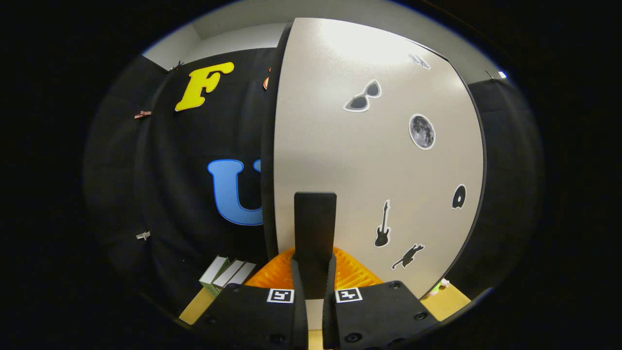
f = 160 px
The distance from the camera to the pale grey sticker-covered cabinet door at (x=340, y=146) is 0.136 meters.
Between the point at (x=390, y=170) and the point at (x=207, y=144), the greater distance from the camera belongs to the point at (x=207, y=144).
From where the picture was taken, the point at (x=216, y=216) is about 0.630 meters away.
The distance between the lens and the point at (x=200, y=150) is 0.608 meters.
Of the two, the point at (x=225, y=168) and the point at (x=269, y=201), the farther is the point at (x=225, y=168).
The point at (x=266, y=174) lies at a distance from the pale grey sticker-covered cabinet door at (x=340, y=146) of about 0.072 meters.
